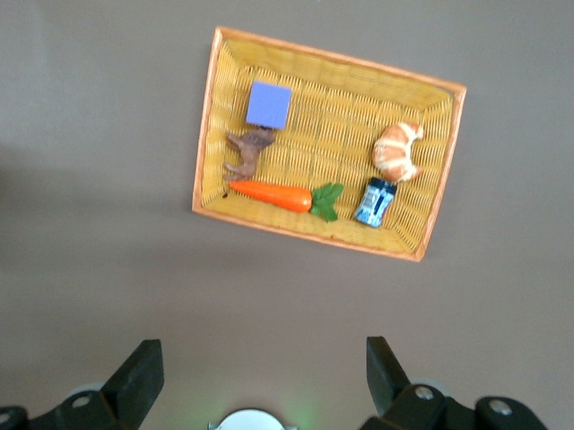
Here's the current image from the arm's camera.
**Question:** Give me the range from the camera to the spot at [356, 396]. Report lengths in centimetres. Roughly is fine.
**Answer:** 68 centimetres

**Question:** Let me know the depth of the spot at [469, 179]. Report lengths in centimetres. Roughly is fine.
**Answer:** 61 centimetres

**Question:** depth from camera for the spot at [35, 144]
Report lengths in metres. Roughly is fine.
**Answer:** 0.59 metres

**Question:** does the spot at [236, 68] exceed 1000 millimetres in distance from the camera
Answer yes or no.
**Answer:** no

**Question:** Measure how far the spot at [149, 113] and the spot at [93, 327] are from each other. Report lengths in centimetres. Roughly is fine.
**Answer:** 41 centimetres

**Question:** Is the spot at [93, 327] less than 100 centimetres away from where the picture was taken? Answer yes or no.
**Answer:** yes

